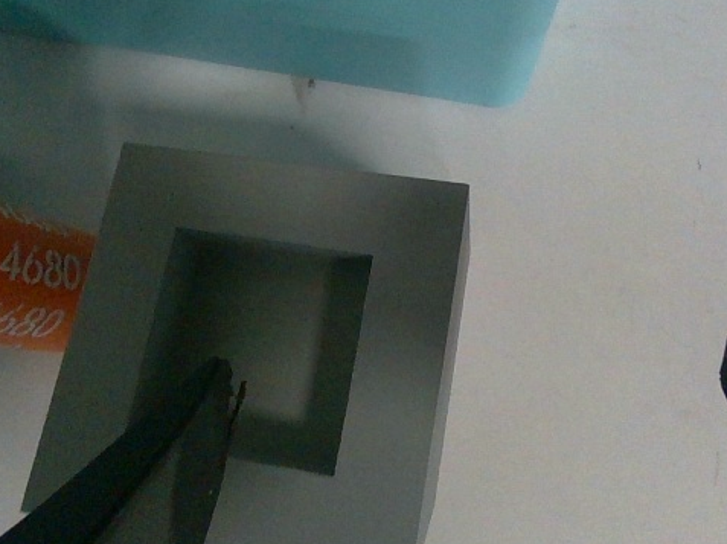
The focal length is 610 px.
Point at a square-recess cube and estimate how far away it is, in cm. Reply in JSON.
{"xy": [395, 342], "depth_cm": 14.0}
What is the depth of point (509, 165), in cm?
23.2
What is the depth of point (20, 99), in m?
0.258
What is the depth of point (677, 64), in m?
0.234
